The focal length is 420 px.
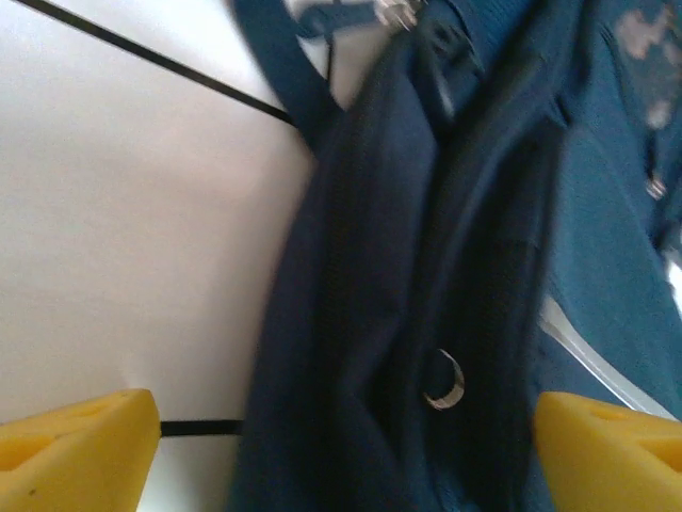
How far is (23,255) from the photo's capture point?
3.69 inches

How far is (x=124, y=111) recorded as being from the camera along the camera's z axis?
0.113 m

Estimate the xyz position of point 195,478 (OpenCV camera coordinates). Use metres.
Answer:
(-0.037, 0.057, 0.108)

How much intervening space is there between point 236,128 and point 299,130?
2.4cm

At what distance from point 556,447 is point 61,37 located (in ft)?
0.494

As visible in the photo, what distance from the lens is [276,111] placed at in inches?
5.65

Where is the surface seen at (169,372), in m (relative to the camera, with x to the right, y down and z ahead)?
(-0.044, 0.029, 0.108)

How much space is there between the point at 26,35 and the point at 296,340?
102 mm

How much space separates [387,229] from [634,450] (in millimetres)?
85

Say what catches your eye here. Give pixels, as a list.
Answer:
- small metal ring [444, 380]

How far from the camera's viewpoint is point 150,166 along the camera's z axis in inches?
4.50

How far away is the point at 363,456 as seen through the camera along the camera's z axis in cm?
10.1

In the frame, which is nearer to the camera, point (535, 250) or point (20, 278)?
point (20, 278)

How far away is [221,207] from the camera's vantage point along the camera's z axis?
0.125 meters

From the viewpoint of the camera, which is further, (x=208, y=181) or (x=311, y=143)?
(x=311, y=143)

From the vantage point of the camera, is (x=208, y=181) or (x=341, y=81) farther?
(x=341, y=81)

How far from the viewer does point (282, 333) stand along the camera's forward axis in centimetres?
11.8

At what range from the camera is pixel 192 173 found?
122 mm
